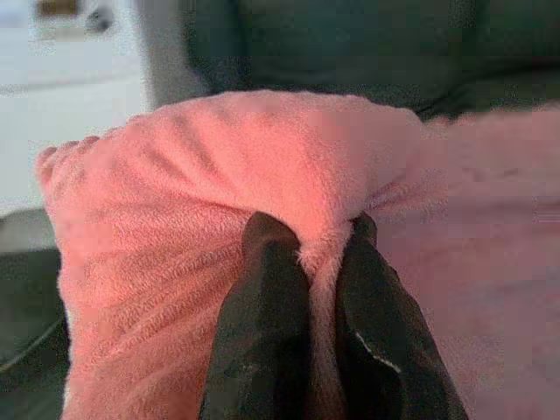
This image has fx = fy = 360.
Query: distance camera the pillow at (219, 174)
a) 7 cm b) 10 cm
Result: b) 10 cm
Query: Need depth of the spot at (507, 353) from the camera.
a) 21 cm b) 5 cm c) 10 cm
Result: c) 10 cm
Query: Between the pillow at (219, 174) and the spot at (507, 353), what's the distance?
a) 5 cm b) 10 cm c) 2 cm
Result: b) 10 cm
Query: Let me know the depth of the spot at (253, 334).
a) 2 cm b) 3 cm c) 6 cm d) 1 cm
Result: c) 6 cm
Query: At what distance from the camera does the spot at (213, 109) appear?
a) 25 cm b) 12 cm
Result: b) 12 cm
